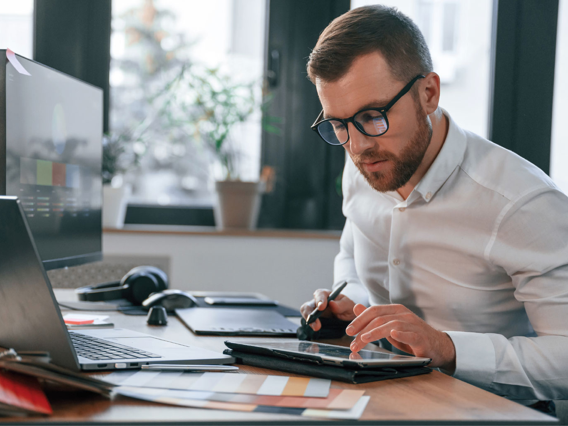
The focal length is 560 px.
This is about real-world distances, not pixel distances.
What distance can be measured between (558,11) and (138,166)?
195 cm

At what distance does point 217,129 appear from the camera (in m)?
2.48

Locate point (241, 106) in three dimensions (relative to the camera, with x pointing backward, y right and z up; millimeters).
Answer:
(-2541, -194, 483)

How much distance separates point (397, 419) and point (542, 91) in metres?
2.11

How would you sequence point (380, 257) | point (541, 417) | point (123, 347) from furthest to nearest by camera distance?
point (380, 257)
point (123, 347)
point (541, 417)

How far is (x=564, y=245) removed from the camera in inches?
40.7

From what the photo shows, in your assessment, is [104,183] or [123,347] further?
[104,183]

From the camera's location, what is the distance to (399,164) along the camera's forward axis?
121cm

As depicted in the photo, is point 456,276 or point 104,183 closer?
point 456,276

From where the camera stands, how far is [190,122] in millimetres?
2603

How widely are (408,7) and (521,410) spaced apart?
7.58ft

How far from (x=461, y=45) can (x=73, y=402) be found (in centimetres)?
246

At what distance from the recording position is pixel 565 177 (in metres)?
2.39

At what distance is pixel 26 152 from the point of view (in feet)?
3.62

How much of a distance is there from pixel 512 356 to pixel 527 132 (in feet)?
5.38

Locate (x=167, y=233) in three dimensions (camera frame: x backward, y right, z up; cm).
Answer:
(-235, -49, -8)

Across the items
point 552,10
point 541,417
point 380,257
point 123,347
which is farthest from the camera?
point 552,10

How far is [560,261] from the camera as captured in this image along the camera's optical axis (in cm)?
101

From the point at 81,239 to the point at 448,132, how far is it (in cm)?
90

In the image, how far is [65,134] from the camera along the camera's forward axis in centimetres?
127

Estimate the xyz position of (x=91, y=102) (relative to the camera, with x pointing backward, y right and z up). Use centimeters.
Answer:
(-141, -48, 28)

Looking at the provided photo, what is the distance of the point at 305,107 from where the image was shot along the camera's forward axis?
105 inches
